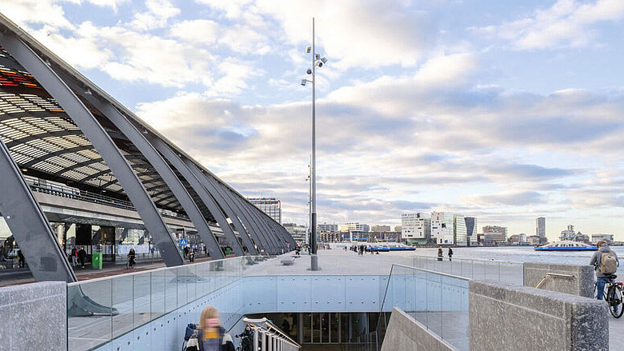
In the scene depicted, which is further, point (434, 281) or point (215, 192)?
point (215, 192)

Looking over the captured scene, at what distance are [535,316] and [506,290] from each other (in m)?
0.64

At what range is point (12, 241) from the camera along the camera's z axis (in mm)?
32803

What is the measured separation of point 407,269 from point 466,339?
7.28 meters

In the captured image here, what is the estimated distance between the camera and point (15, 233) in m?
10.6

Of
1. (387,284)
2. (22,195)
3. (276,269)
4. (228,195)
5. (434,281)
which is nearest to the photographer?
(434,281)

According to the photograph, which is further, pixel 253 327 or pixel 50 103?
pixel 50 103

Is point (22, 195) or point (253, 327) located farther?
point (22, 195)

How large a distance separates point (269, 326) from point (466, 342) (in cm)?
489

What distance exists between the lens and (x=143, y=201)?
18.8 meters

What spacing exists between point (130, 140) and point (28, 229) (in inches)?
494

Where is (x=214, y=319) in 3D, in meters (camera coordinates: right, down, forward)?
(-1.11, 1.63, 5.34)

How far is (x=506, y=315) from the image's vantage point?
4.63 m

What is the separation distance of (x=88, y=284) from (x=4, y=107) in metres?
28.8

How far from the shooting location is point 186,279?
13.0 meters

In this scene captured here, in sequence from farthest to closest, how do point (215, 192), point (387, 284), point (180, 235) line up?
point (180, 235), point (215, 192), point (387, 284)

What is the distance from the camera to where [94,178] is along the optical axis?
58.3 metres

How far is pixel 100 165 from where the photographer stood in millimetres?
50514

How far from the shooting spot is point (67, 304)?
5.85 metres

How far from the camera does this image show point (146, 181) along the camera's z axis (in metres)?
58.2

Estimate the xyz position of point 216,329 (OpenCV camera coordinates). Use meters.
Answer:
(-1.08, 1.75, 5.33)

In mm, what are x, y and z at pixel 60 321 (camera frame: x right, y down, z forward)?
(-3015, 1755, 5615)

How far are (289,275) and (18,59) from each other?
14301 millimetres
